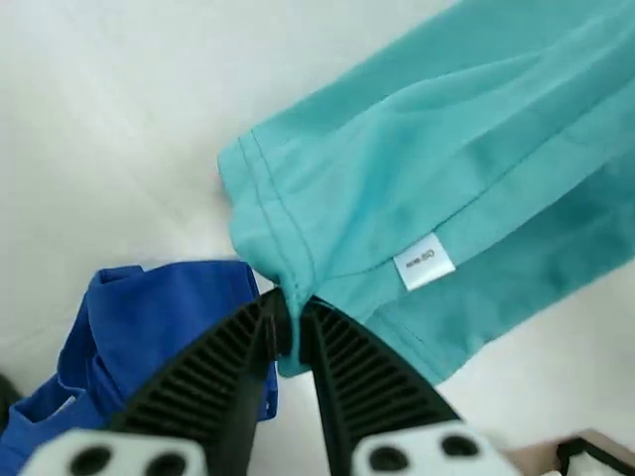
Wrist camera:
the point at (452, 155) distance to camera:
0.169 meters
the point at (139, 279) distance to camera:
0.235 meters
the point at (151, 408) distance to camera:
0.085 meters
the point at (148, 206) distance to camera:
0.245 meters
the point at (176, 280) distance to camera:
0.247 meters
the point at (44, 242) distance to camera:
0.257 meters
